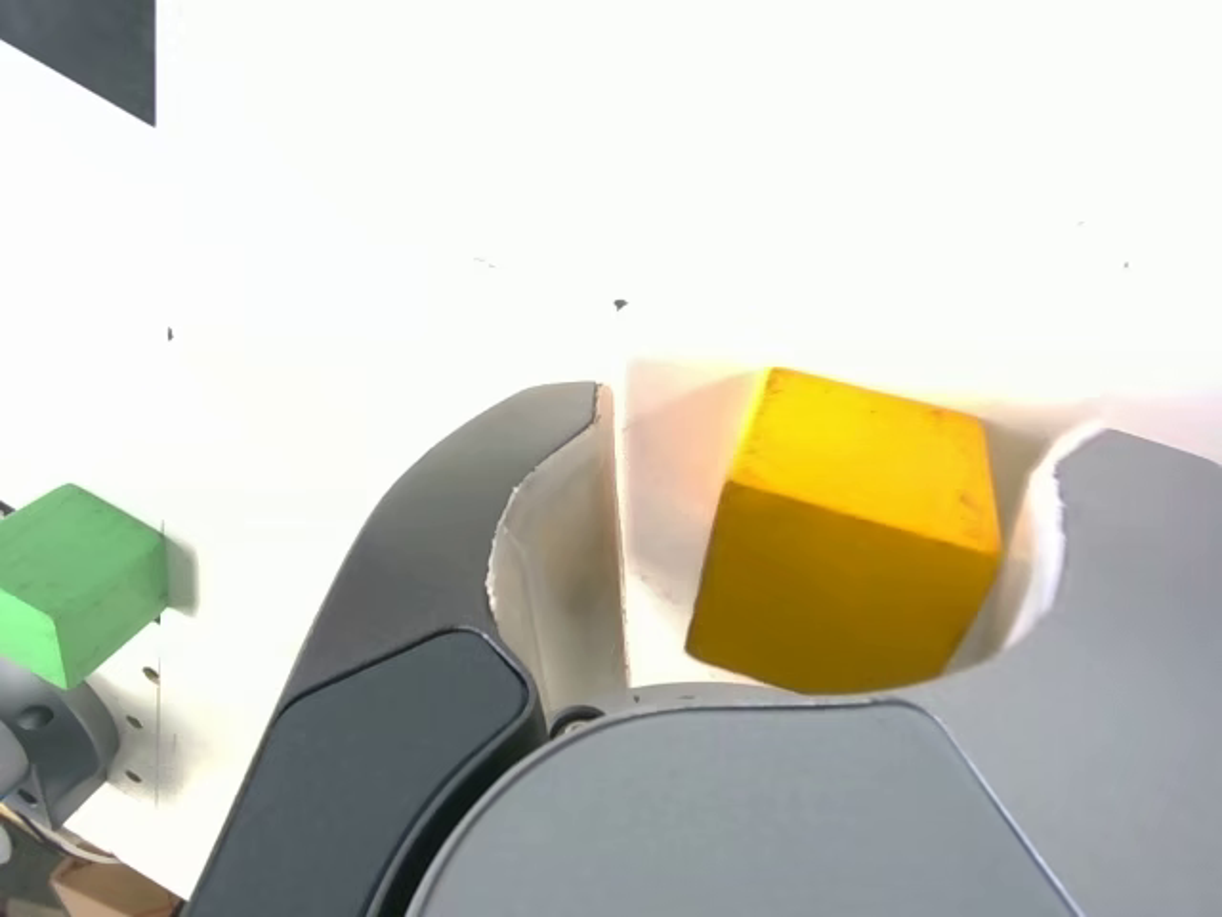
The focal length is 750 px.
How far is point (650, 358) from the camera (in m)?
0.149
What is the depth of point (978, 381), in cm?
13.0
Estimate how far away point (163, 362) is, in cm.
19.7
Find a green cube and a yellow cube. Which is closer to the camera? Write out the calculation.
Green cube: pixel (83, 564), depth ≈ 22.5 cm
Yellow cube: pixel (854, 545), depth ≈ 10.6 cm
Depths: 10.6 < 22.5
Closer to the camera: yellow cube
